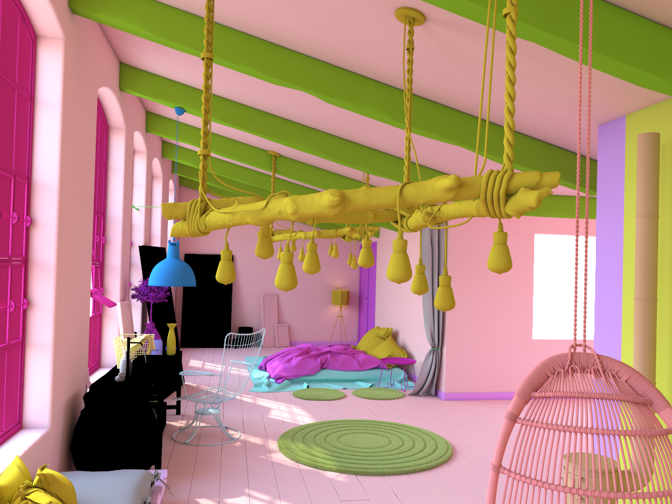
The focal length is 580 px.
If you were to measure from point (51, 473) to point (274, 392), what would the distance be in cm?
594

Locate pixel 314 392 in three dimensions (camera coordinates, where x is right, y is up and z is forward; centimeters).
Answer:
(-34, -205, 893)

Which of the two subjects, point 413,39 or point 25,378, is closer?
point 413,39

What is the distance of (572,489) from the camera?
2.15 metres

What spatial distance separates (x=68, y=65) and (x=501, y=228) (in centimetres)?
364

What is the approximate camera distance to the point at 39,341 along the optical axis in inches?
168

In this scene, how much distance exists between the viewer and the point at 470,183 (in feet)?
7.30

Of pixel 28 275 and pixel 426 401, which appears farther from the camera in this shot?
pixel 426 401

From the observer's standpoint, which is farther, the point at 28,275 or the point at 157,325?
the point at 157,325

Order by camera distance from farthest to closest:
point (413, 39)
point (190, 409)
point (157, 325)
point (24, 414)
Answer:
1. point (157, 325)
2. point (190, 409)
3. point (24, 414)
4. point (413, 39)

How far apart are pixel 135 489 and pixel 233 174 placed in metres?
7.49

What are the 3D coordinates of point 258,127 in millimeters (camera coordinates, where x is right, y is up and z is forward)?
(-885, 1492, 6625)

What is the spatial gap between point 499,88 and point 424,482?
11.4ft

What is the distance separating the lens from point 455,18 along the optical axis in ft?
11.4

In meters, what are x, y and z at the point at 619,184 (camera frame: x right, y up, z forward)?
(2.02, 0.53, 4.14)

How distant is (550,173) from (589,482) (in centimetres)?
210

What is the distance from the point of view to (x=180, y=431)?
6.74 metres

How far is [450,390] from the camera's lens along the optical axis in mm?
8779

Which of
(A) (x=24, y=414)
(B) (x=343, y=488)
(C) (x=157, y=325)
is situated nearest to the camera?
(A) (x=24, y=414)

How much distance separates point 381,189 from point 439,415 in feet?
20.0

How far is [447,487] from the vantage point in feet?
17.1

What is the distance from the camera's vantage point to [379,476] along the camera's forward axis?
17.9 ft

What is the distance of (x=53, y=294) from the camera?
429 centimetres
